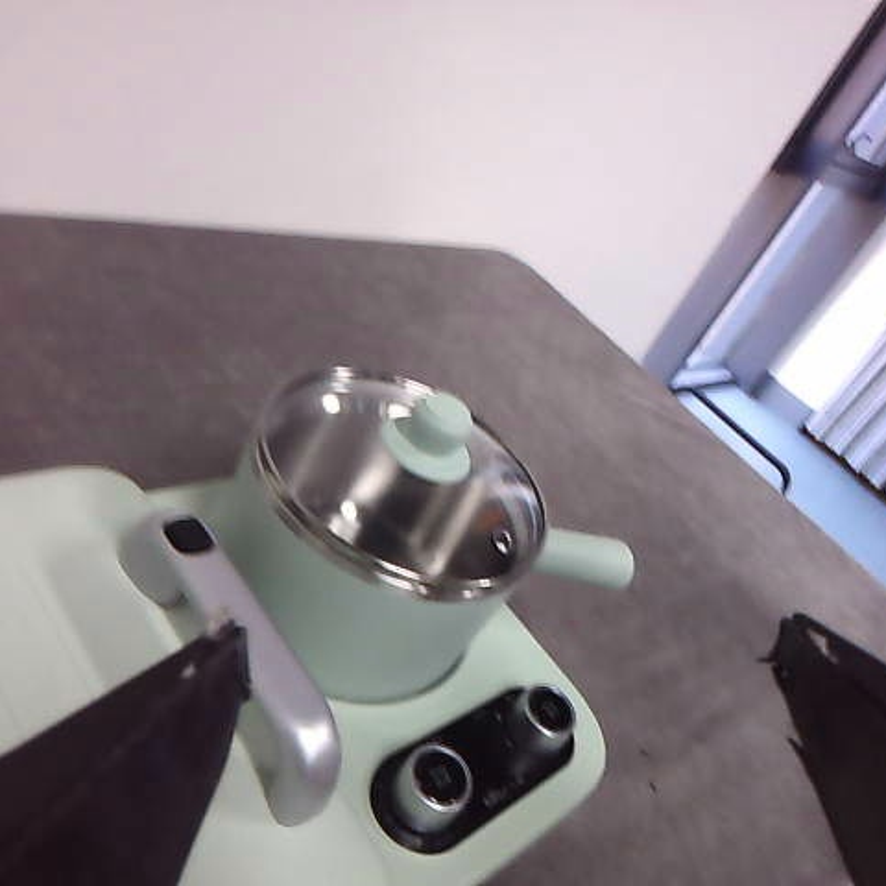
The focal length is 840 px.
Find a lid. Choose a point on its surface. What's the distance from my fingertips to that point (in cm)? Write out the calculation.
Where the fingertips would meet: pixel (521, 645), depth ≈ 12.3 cm
Lid: pixel (379, 469), depth ≈ 39.5 cm
Ahead = object depth - fingertip depth = 39.5 - 12.3 = 27.2 cm
Right of the fingertips ≈ -6.5 cm
Down from the fingertips ≈ -1.7 cm
Total distance = √(ahead² + right² + down²) = √(27.2² + (-6.5)² + (-1.7)²) = 28.0 cm
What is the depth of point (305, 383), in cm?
43.8
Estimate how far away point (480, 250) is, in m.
1.136
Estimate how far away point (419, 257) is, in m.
1.013
